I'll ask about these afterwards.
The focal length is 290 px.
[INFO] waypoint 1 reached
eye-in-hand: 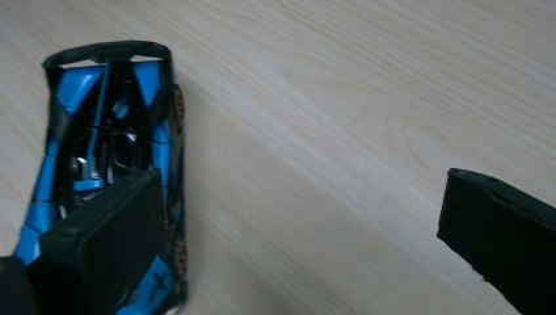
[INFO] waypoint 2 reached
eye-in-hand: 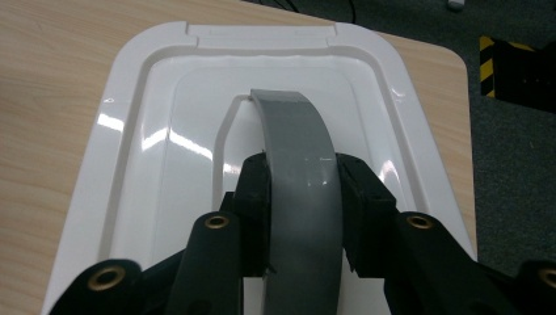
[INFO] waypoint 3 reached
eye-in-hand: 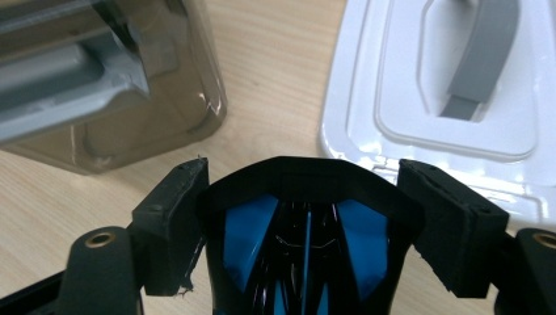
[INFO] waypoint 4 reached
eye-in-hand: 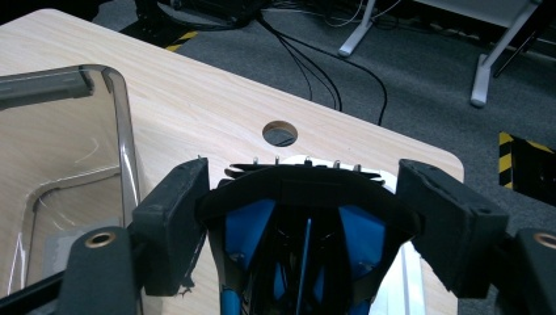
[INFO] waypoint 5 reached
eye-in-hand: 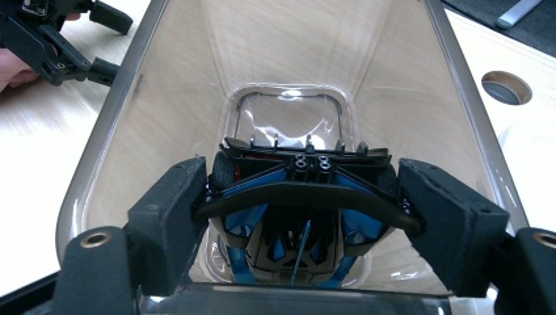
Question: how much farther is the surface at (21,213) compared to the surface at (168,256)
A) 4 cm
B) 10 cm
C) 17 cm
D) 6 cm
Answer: C

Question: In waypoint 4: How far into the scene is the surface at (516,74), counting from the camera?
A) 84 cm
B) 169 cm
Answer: B

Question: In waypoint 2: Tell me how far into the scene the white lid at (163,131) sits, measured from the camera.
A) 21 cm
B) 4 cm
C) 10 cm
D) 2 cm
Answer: A

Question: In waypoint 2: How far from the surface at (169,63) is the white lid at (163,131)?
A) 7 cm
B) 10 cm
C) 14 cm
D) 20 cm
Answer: A

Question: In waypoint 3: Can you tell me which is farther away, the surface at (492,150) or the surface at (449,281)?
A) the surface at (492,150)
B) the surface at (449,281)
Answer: A

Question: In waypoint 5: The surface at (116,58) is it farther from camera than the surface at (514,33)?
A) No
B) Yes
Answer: A

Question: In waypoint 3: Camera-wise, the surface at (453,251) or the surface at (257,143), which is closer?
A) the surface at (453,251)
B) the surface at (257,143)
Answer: A

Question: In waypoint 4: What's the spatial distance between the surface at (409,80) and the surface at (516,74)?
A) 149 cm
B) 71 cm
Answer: B

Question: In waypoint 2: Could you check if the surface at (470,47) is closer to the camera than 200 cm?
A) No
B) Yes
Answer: B

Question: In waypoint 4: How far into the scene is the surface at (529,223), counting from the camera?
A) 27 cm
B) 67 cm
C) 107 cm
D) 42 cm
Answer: C

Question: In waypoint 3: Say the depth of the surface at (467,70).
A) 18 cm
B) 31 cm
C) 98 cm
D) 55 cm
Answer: A

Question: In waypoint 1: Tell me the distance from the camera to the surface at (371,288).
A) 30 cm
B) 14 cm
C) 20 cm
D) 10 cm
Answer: B

